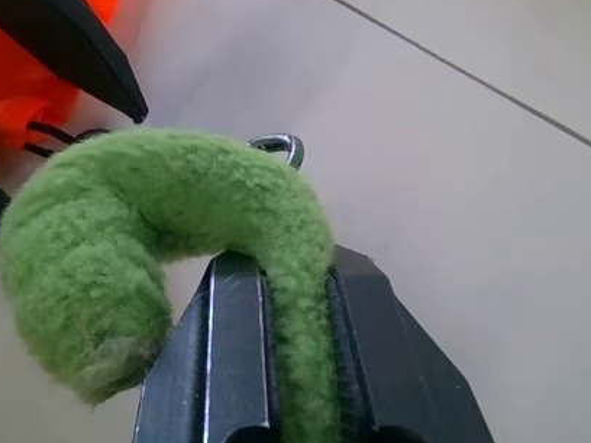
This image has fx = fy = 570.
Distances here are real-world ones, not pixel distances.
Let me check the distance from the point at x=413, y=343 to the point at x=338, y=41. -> 18.5 cm
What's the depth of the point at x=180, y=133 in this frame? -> 8.7 cm
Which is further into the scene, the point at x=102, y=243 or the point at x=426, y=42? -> The point at x=426, y=42
